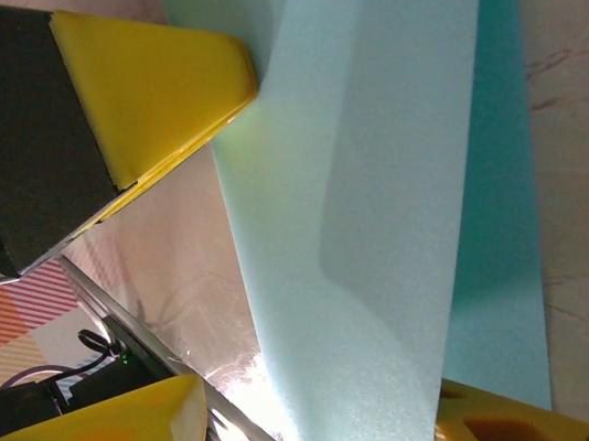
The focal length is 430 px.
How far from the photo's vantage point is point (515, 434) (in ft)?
0.231

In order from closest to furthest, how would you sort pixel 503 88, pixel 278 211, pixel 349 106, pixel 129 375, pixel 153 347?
pixel 503 88, pixel 349 106, pixel 278 211, pixel 153 347, pixel 129 375

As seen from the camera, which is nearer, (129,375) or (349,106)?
(349,106)

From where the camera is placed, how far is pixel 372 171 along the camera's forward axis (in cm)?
9.0

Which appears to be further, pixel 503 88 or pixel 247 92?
pixel 247 92

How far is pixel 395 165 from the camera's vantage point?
8.5 cm

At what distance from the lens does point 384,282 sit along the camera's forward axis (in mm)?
98

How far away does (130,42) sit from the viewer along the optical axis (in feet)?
0.284

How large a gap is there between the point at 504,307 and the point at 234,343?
146 millimetres

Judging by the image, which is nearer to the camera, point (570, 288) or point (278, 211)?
point (570, 288)

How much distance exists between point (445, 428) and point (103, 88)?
0.086 metres

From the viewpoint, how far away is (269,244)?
13.0 cm

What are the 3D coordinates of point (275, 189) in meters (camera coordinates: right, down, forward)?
(-0.005, -0.008, 0.117)

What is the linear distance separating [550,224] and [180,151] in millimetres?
73

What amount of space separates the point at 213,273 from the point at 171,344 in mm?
140

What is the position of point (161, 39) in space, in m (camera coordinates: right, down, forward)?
(-0.027, -0.037, 0.090)

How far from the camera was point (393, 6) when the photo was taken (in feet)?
0.241

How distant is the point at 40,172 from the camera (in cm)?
8.7

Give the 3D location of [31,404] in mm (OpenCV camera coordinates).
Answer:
(-207, 144, 331)

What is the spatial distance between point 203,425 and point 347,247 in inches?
2.04

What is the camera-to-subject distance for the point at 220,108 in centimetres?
9.9

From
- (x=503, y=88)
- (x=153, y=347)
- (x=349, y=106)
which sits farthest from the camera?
(x=153, y=347)
